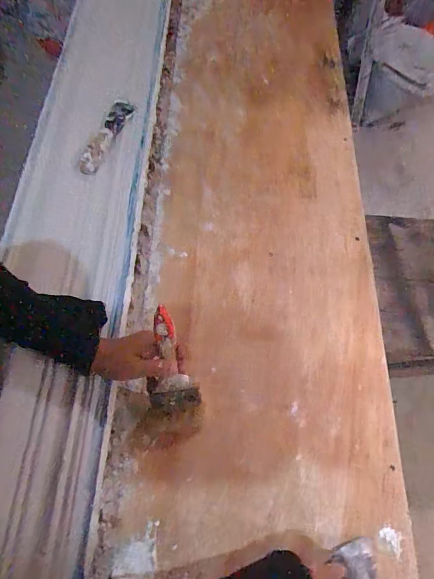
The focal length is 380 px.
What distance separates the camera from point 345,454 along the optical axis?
1.682 feet

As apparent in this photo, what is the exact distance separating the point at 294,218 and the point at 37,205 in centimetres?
42.3

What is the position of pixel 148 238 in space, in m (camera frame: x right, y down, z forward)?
(-0.115, -0.085, 0.637)

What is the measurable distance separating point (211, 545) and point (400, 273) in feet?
2.433

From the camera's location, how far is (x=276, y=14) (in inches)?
36.26

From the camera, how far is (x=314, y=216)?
26.30 inches

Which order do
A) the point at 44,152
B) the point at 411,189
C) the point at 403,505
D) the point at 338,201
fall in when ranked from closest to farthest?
1. the point at 403,505
2. the point at 44,152
3. the point at 338,201
4. the point at 411,189

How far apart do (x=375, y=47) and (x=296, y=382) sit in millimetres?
1845

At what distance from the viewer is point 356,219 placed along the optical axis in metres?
0.667

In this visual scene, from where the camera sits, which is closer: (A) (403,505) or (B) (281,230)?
(A) (403,505)

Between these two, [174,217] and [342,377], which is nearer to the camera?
[342,377]

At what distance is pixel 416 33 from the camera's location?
174.3 centimetres

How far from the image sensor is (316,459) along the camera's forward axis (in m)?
0.509

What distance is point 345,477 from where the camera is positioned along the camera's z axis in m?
0.501

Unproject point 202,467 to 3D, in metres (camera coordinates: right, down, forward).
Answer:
(-0.018, 0.236, 0.504)

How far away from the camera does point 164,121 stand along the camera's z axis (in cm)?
74.8

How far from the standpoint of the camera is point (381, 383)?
551 millimetres

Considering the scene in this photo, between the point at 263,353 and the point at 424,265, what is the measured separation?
1.975 feet

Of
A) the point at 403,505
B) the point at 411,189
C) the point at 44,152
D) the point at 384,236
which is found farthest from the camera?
the point at 411,189

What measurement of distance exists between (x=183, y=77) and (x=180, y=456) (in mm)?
748

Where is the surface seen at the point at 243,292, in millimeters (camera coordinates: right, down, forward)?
(43, 5, 617)

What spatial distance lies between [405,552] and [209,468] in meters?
0.262

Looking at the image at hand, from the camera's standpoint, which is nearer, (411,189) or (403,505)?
(403,505)
